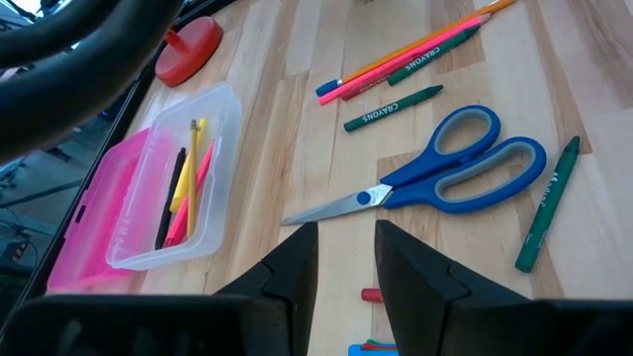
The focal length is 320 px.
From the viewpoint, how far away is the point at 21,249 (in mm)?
2578

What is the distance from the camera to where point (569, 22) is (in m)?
0.232

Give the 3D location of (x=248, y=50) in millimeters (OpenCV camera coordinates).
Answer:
(-105, -197, 482)

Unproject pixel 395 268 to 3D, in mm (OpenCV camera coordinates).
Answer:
(20, 23, 84)

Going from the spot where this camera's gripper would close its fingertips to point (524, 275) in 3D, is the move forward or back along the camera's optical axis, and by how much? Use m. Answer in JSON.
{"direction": "forward", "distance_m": 0.063}

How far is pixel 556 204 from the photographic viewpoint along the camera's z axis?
177mm

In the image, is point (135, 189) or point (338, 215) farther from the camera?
point (135, 189)

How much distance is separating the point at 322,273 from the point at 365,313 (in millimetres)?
45

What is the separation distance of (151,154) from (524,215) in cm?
40.3

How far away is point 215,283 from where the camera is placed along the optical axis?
0.945 ft

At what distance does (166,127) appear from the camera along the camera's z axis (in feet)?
1.408

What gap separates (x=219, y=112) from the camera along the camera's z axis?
1.350 ft

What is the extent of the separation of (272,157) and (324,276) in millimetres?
145

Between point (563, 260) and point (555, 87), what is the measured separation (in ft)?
0.392

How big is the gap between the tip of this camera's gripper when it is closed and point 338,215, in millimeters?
143

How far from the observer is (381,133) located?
273mm

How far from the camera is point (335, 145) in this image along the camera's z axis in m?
0.293

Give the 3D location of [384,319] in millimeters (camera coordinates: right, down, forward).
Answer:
(41, 87, 199)

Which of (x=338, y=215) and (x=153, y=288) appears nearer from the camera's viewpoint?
(x=338, y=215)

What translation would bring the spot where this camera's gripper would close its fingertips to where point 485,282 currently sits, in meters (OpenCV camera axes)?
(0.024, 0.001, -0.045)

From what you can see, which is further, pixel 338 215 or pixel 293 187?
pixel 293 187

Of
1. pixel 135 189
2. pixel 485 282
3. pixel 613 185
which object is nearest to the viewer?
pixel 485 282

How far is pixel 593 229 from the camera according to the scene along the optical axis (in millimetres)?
167

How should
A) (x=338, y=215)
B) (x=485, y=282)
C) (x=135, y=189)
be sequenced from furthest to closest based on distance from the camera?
(x=135, y=189) → (x=338, y=215) → (x=485, y=282)

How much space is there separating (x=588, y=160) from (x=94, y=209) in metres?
0.548

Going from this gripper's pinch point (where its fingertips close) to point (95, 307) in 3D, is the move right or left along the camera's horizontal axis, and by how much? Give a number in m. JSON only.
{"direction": "left", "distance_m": 0.035}

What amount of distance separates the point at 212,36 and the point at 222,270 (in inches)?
16.97
